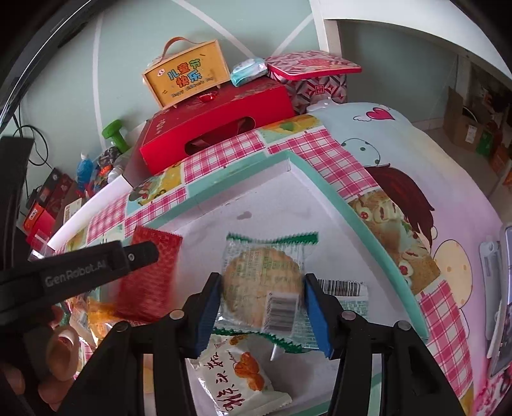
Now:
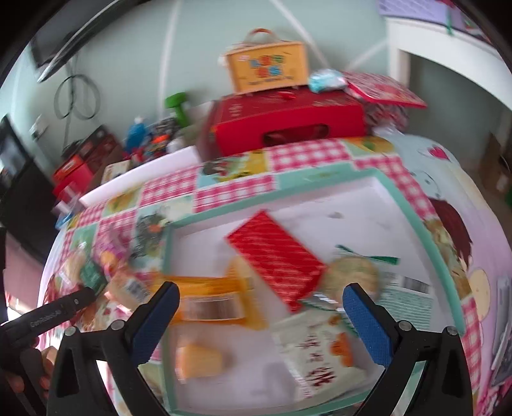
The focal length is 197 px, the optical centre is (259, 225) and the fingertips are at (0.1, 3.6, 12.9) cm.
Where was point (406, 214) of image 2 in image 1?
[327, 195]
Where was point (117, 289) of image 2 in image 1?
[76, 323]
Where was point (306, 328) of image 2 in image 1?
[214, 347]
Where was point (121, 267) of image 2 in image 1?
[76, 303]
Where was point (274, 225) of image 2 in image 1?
[179, 241]
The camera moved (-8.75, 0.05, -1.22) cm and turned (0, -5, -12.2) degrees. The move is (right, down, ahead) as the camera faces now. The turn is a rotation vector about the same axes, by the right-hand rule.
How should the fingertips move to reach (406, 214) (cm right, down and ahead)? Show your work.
In image 1: (327, 195)
Lens distortion: too large to triangulate
Depth by eye ≈ 18.5 cm
Right of the camera ≈ 17.3 cm
Down from the camera ≈ -1.4 cm
From the fingertips = (right, down, depth) - fingertips = (17.3, -1.4, 18.5) - (0.1, 3.6, 12.9) = (17.2, -5.0, 5.6) cm
Would the fingertips close on that exact spot? no
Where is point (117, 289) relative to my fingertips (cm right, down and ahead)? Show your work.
In image 1: (76, 323)
Lens distortion: too large to triangulate
Depth by eye ≈ 18.8 cm
Right of the camera ≈ -17.5 cm
Down from the camera ≈ 7.9 cm
From the fingertips = (right, down, depth) - fingertips = (-17.5, 7.9, 18.8) - (0.1, 3.6, 12.9) = (-17.6, 4.3, 5.9) cm
Would the fingertips close on that exact spot? no
